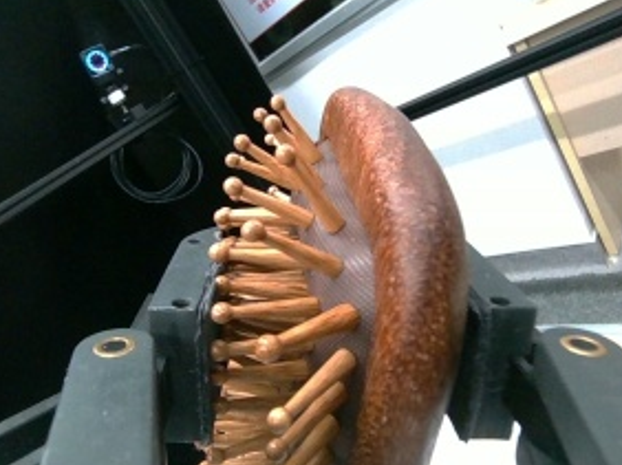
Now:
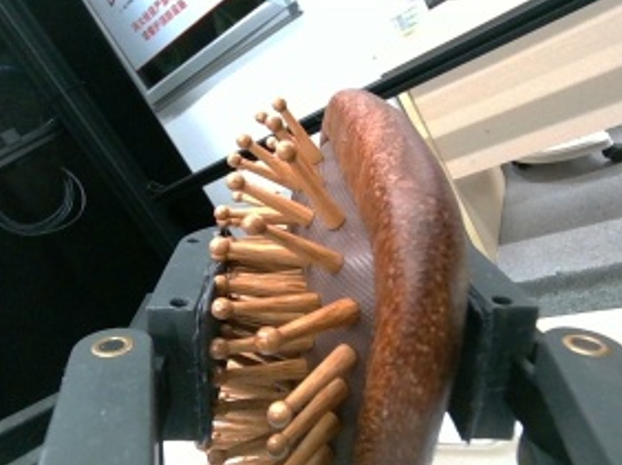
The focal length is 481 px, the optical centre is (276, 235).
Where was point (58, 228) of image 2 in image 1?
[177, 196]
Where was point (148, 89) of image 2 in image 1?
[261, 60]
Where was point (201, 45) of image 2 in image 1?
[316, 16]
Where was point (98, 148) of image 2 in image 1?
[215, 122]
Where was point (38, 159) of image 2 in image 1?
[161, 132]
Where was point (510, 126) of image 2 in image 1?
out of view
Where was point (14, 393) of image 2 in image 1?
hidden
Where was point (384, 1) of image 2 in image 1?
out of view
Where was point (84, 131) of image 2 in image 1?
[203, 105]
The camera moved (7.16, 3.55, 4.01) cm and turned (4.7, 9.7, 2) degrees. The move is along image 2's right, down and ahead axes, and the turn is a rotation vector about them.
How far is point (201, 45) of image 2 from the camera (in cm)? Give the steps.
Same point in image 1: (316, 16)
Lens distortion: small
Without the rotation = (316, 16) rotated by (-4.7, -9.7, -2) degrees = (228, 62)
Shift in x = 228 - 201 = 27 px
Pixels from centre = 228 - 276 = -48 px
Depth = (focal length * move right - pixels from centre * move ahead) / shift = (481 * 7.16 - (-48) * 4.01) / 27 = (3443.96 - (-192.48)) / 27 = 3636.44 / 27 = 134.7 cm
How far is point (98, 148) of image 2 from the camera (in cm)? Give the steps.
Same point in image 1: (215, 122)
Lens distortion: small
Without the rotation = (215, 122) rotated by (-4.7, -9.7, -2) degrees = (128, 163)
Shift in x = 128 - 98 = 30 px
Pixels from centre = 128 - 276 = -148 px
Depth = (focal length * move right - pixels from centre * move ahead) / shift = (481 * 7.16 - (-148) * 4.01) / 30 = (3443.96 - (-593.48)) / 30 = 4037.44 / 30 = 134.6 cm
